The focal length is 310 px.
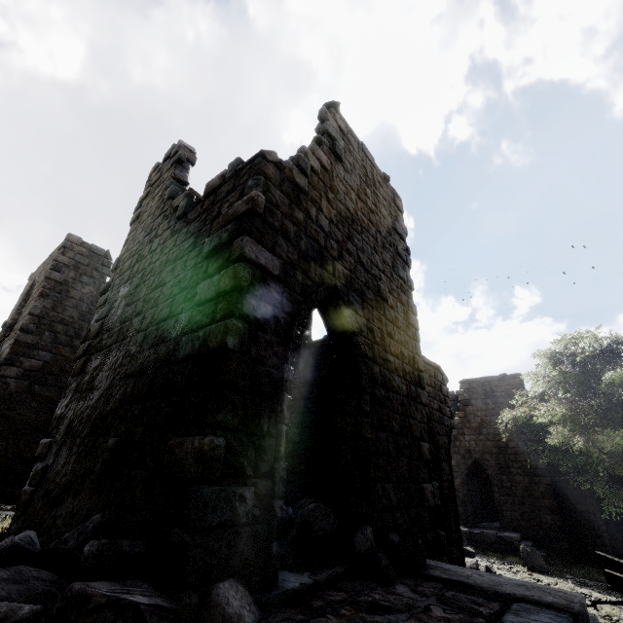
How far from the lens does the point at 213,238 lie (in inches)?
186

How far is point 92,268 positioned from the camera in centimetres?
1459

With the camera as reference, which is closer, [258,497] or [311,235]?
[258,497]

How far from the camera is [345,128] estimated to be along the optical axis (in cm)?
817

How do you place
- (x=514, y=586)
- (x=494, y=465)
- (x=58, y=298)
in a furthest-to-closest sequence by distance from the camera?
(x=494, y=465) → (x=58, y=298) → (x=514, y=586)

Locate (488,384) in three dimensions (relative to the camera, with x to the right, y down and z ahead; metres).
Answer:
(13.30, 5.53, 23.45)

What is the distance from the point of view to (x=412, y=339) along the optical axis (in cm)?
817

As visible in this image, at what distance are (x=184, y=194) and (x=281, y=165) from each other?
2622 millimetres

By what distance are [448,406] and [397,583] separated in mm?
9795

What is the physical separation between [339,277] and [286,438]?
317 cm

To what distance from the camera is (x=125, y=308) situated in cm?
649

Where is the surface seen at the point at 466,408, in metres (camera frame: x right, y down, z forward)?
(11.78, 7.35, 23.64)

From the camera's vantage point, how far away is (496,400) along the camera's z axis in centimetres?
2273

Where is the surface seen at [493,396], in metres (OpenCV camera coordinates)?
(13.39, 6.28, 22.97)

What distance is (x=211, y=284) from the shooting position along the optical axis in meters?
4.24

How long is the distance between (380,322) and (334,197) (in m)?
2.90

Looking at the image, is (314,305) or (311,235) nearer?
(314,305)

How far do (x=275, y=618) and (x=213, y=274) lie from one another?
12.5 feet

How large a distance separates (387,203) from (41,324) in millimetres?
14088

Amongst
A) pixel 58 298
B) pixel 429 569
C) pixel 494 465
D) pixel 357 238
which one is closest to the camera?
pixel 429 569

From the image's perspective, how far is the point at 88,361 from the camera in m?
6.70

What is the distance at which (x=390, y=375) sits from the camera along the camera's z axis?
21.7 ft

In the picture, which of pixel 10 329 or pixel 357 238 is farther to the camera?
pixel 10 329
